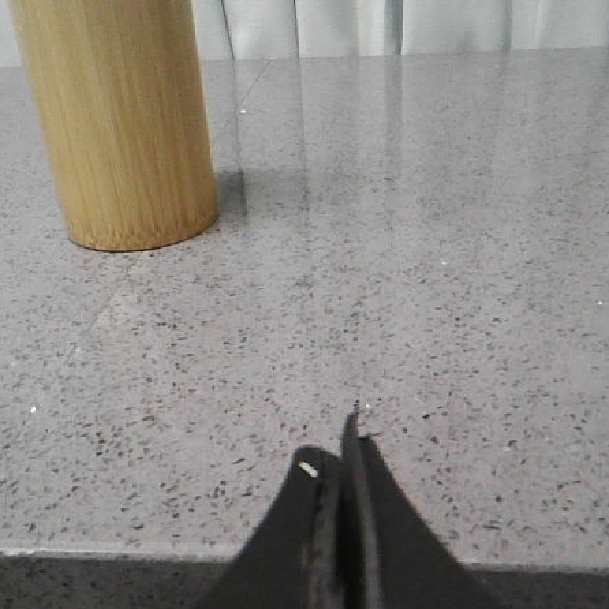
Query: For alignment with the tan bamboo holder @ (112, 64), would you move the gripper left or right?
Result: Left.
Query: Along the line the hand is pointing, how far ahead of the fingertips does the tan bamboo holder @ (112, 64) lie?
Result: 213 mm.
